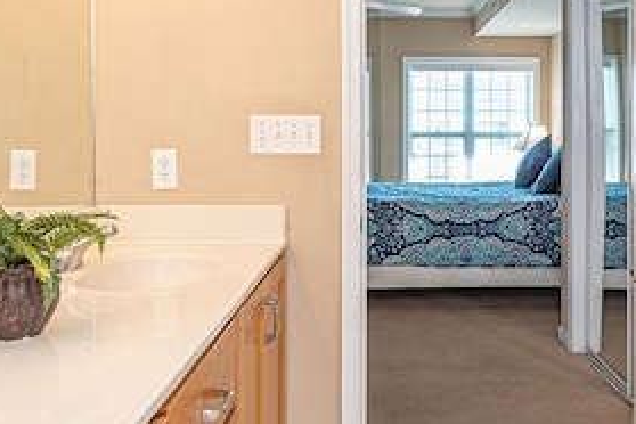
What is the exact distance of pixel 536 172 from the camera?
5.69 metres

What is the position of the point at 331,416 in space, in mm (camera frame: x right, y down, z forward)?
(53, 589, 2240)

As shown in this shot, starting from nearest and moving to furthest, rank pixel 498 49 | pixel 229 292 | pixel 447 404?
pixel 229 292 < pixel 447 404 < pixel 498 49

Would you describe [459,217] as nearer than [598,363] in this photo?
No

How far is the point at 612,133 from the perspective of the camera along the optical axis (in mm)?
7284

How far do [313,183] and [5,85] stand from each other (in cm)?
81

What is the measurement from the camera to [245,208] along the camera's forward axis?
2.23 metres

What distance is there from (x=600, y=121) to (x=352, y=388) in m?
2.27

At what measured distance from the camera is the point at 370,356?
12.8 ft

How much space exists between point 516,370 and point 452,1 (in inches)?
183

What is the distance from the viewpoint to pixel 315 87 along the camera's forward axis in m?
2.17

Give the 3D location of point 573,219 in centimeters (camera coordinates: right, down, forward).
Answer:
(134, 5, 373)

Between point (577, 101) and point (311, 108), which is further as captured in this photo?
point (577, 101)

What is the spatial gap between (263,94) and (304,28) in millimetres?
227

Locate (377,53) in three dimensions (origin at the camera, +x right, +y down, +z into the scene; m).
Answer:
(0.67, -1.78, 8.20)

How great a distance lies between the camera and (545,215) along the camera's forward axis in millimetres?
4859

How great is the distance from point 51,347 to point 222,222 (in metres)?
1.03

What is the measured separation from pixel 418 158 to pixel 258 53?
6339mm

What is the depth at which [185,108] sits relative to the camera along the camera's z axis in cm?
225

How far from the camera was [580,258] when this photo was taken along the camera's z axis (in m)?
3.71

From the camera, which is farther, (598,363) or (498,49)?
(498,49)

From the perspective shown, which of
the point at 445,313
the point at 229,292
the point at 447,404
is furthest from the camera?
the point at 445,313

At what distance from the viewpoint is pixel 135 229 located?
7.47 ft
